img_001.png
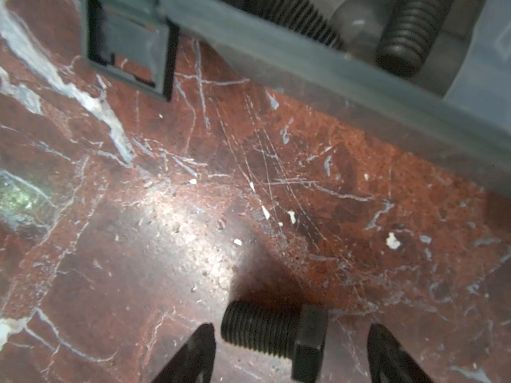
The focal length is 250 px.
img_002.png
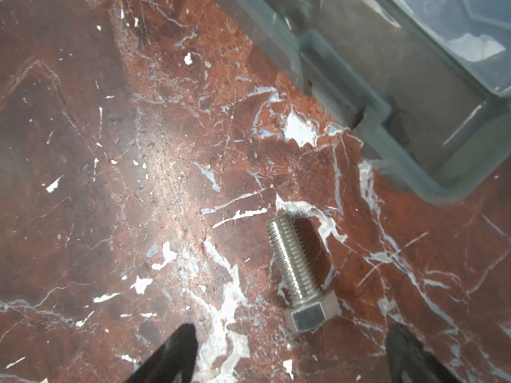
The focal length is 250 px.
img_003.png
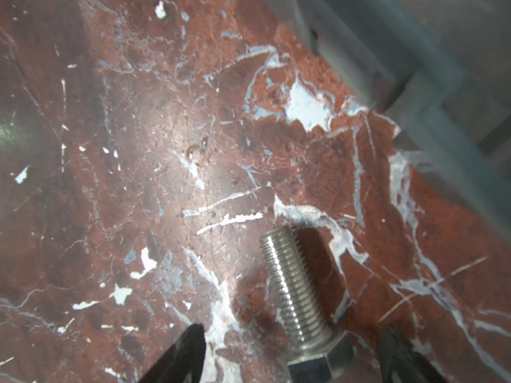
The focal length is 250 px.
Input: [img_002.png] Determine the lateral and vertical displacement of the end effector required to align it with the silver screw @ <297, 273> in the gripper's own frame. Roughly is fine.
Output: 6 millimeters right, 3 millimeters up.
